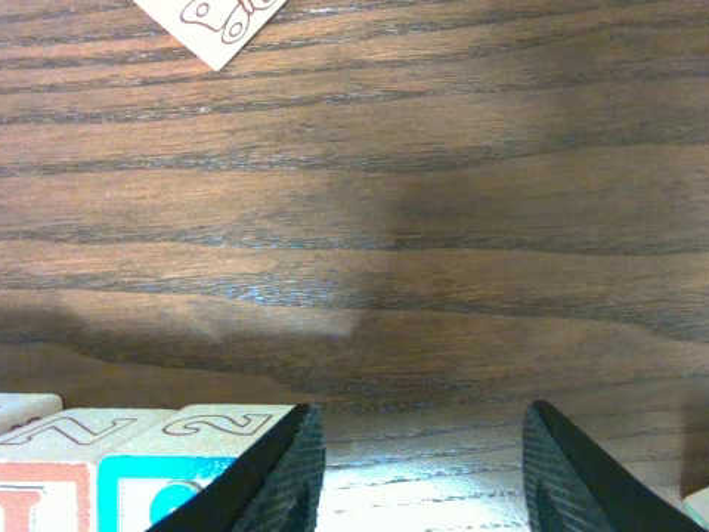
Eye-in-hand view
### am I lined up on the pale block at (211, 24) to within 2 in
No.

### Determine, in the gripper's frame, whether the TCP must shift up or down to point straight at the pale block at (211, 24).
Move up.

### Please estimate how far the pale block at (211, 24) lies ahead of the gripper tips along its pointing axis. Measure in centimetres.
5.5 cm ahead.

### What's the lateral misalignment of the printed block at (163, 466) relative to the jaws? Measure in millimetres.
Estimate: 45 mm to the left.

